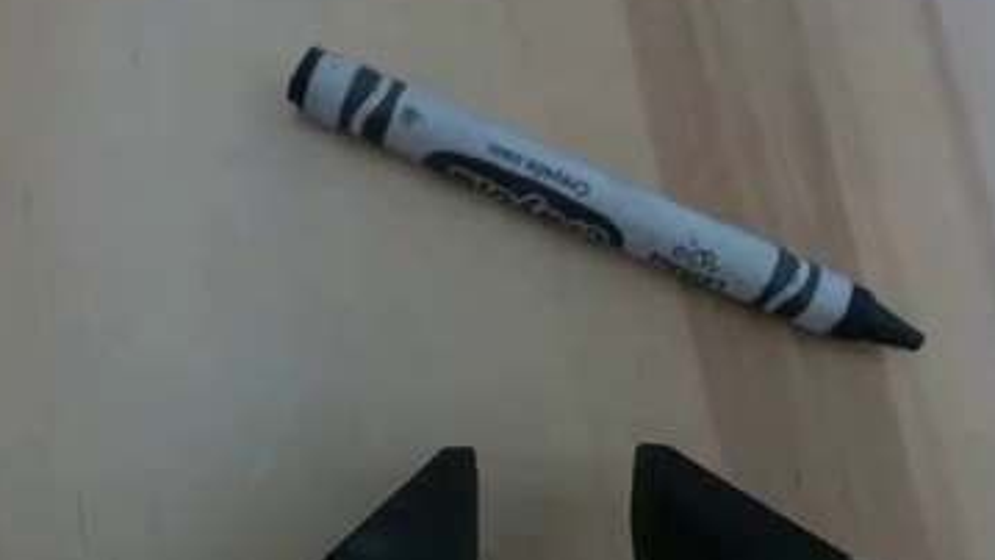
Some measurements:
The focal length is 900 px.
the silvery grey crayon @ <364, 103> along-axis offset from fingertips - 21 mm
left or right from the gripper to the silvery grey crayon @ <364, 103> - left
Up/down (gripper camera) from the gripper axis to the silvery grey crayon @ <364, 103> - up
